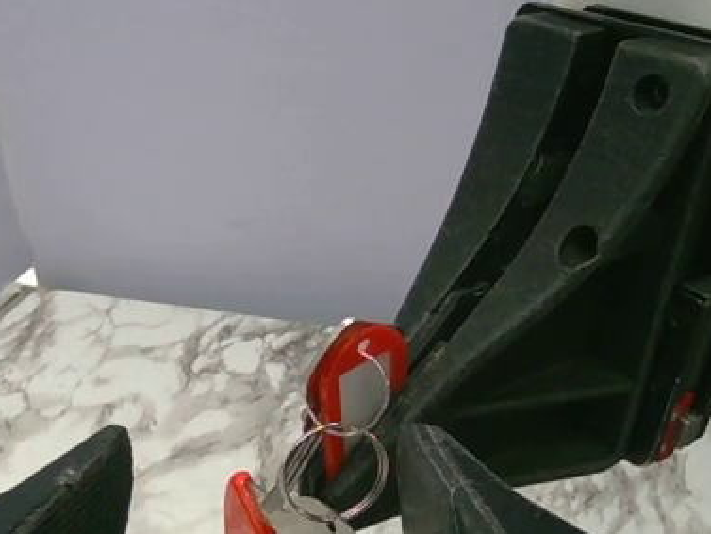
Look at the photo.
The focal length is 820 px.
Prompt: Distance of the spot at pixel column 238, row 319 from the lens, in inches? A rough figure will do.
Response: 32 inches.

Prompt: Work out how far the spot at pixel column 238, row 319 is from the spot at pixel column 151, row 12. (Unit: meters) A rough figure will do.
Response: Straight line: 0.30 meters.

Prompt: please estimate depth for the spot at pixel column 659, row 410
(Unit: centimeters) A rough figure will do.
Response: About 20 centimeters from the camera.

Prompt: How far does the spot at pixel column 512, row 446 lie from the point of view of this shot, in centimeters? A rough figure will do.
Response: That's 20 centimeters.

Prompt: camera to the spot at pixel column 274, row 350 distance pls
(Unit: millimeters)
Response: 762 millimeters, roughly.

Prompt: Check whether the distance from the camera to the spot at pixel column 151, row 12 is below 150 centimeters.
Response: Yes.

